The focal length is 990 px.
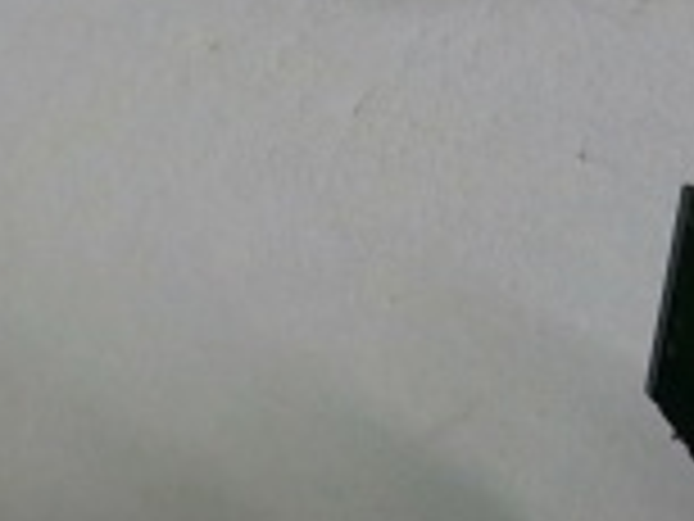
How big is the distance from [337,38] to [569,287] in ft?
0.207

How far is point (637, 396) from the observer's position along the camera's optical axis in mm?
139

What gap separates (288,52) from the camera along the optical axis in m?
0.177

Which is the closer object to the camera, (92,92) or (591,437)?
(591,437)

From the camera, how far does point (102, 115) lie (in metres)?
0.164

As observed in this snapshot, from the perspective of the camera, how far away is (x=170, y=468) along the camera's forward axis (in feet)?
0.413

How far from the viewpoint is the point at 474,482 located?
0.129 m

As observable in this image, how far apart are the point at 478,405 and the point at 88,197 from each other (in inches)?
2.67

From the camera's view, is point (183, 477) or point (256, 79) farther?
point (256, 79)

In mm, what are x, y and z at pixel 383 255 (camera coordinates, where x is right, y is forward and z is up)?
(5, 151, 1)

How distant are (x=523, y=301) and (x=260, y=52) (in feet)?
0.216

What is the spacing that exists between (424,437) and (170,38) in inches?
3.47

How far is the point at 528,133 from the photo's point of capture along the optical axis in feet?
0.553

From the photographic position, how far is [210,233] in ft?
0.494

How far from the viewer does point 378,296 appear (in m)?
0.146

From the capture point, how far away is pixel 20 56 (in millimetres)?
171

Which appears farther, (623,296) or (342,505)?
(623,296)

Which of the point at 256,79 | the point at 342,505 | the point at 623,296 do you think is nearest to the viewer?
the point at 342,505

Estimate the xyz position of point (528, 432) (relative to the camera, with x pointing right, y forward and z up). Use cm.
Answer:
(2.4, 13.4, -2.3)

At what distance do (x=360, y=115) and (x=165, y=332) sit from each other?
5.4 cm

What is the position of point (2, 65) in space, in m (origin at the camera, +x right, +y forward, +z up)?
(-0.061, 0.169, 0.035)

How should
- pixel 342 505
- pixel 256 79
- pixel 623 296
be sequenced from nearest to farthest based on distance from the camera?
1. pixel 342 505
2. pixel 623 296
3. pixel 256 79

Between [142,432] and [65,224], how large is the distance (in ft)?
0.127
